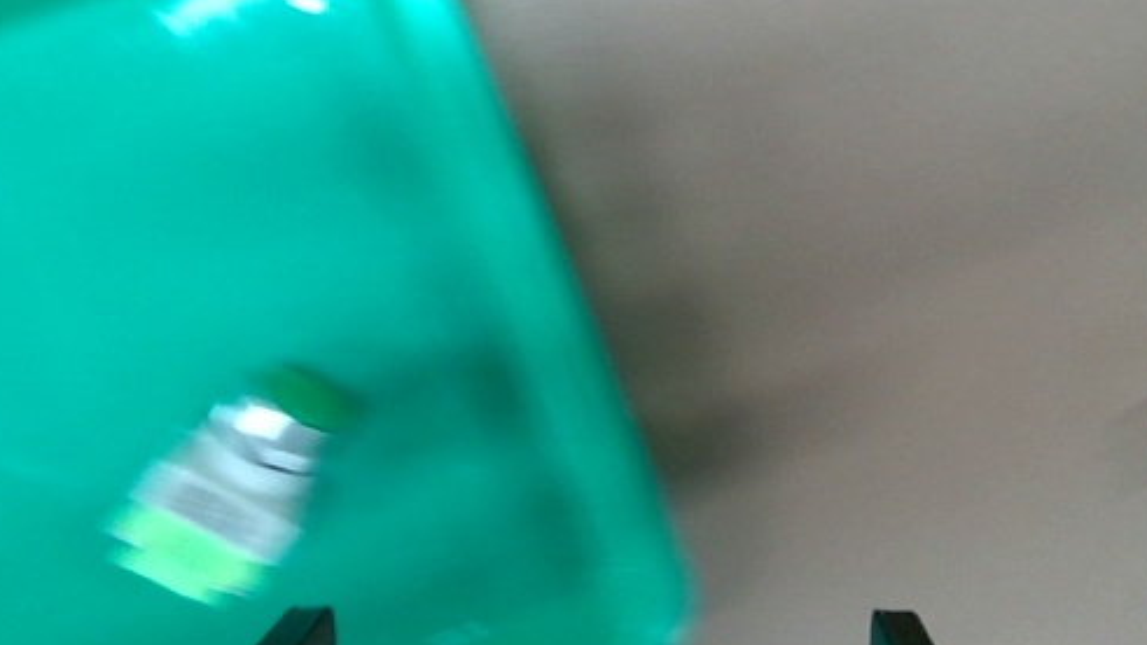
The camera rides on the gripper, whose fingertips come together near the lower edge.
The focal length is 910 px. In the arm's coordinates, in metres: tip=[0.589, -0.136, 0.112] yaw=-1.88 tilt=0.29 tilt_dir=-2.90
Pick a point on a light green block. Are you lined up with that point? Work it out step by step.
Light green block: at (225, 489)
Spot straight below the gripper: (572, 392)
Offset right in the picture: about -0.095 m
Offset up in the picture: about -0.017 m
Picture right, in the arm's axes = (cos(yaw), sin(yaw)) = (cos(-1.88), sin(-1.88)) = (-0.304, -0.953)
Picture up, in the arm's axes = (-sin(yaw), cos(yaw)) = (0.953, -0.304)
Move = offset right * picture right + offset up * picture up = -0.095 * (-0.304, -0.953) + (-0.017) * (0.953, -0.304) = (0.013, 0.096) m
Target = tip + move = (0.589, -0.136) + (0.013, 0.096) = (0.602, -0.040) m
Distance to move = sqrt(0.013^2 + 0.096^2) = 0.097 m
Lined up (within 0.02 m)? 0.097 >= 0.02, so no
